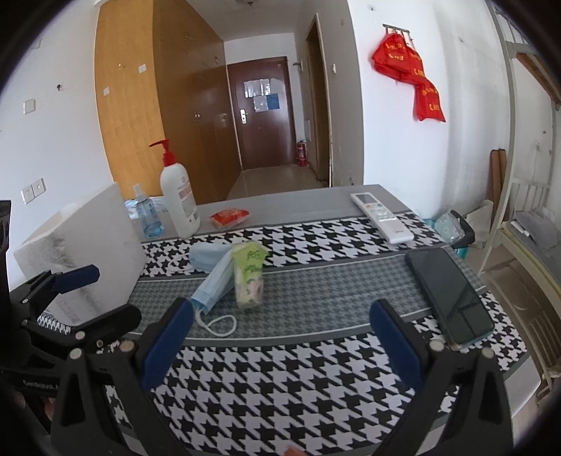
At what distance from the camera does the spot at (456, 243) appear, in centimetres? 108.4
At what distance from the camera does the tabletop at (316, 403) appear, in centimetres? 14.1
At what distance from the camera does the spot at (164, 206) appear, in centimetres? 127.8
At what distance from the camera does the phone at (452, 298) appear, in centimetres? 18.9
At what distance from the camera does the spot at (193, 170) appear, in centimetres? 166.6
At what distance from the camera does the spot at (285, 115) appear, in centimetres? 326.8
